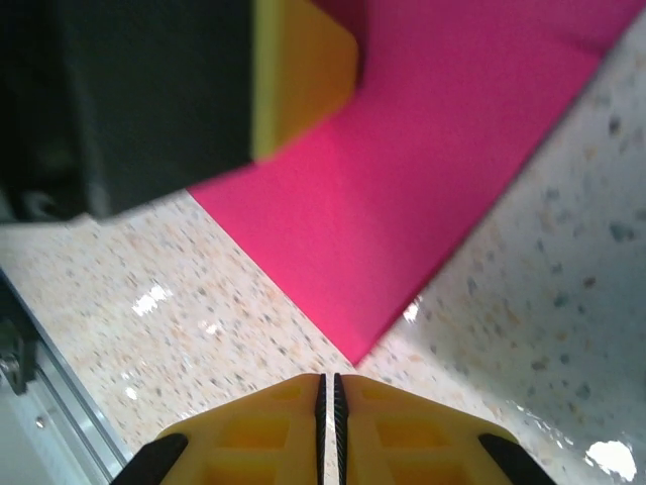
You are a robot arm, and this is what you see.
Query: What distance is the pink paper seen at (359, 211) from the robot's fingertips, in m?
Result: 0.050 m.
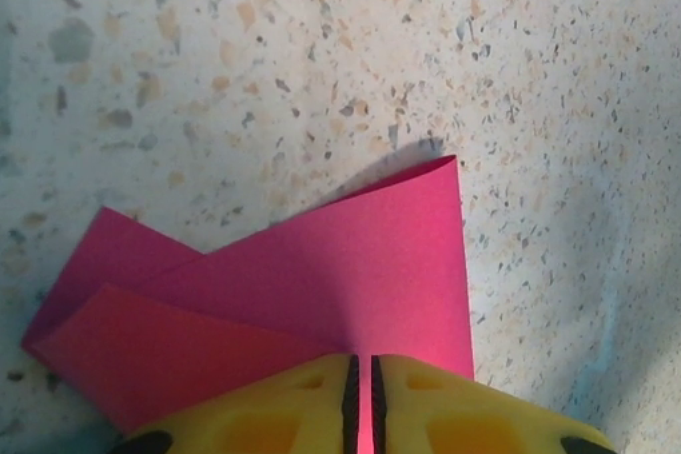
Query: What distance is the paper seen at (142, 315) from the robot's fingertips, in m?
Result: 0.043 m.
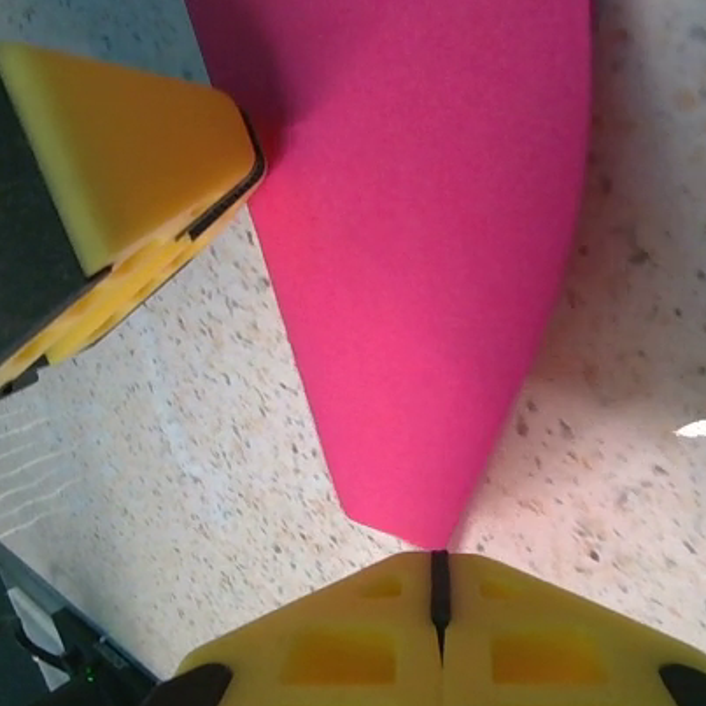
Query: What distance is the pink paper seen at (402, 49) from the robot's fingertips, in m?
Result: 0.086 m.
